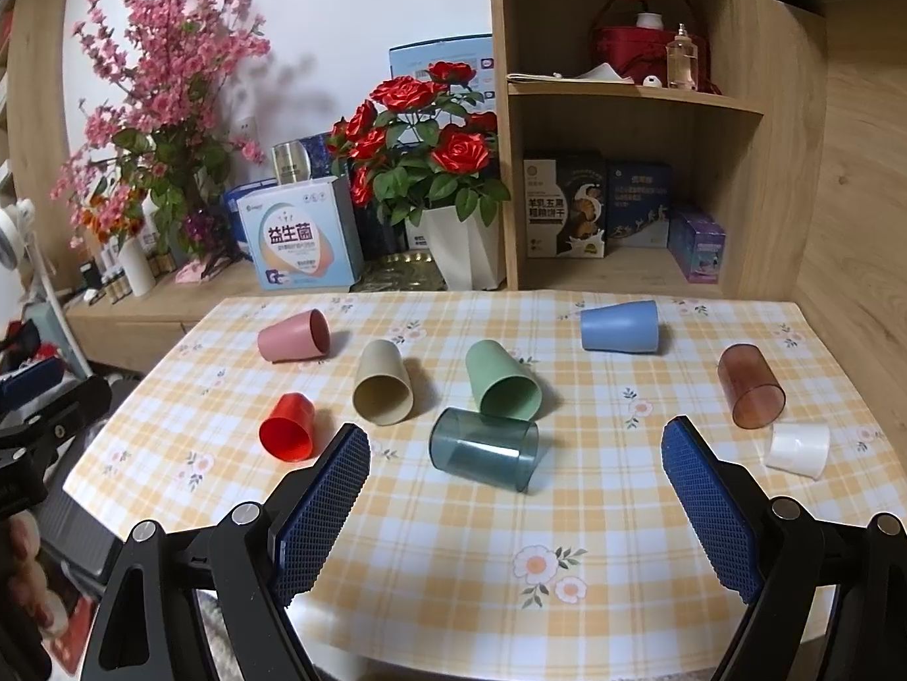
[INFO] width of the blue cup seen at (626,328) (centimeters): 6
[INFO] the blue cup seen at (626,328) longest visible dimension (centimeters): 10
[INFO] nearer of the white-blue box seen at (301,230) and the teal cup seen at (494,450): teal cup
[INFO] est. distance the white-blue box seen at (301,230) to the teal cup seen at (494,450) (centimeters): 68
